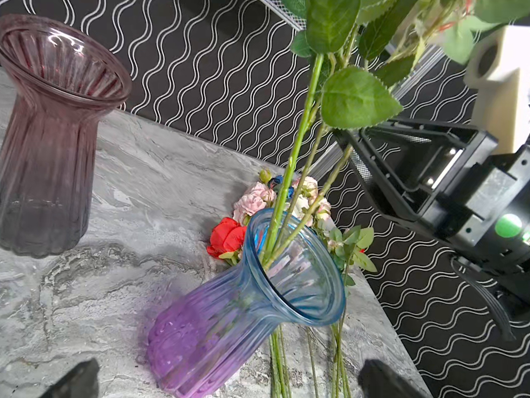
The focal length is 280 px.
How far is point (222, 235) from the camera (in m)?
0.47
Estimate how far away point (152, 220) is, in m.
0.46
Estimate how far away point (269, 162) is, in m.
0.86
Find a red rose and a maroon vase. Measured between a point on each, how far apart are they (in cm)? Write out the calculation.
Red rose: pixel (228, 233), depth ~ 47.3 cm
Maroon vase: pixel (72, 80), depth ~ 24.9 cm
Difference across the image ~ 19.3 cm
Depth difference = 47.3 - 24.9 = 22.4 cm
Straight-line distance = sqrt(difference across the image**2 + depth difference**2) = sqrt(19.3**2 + 22.4**2) = 29.6 cm
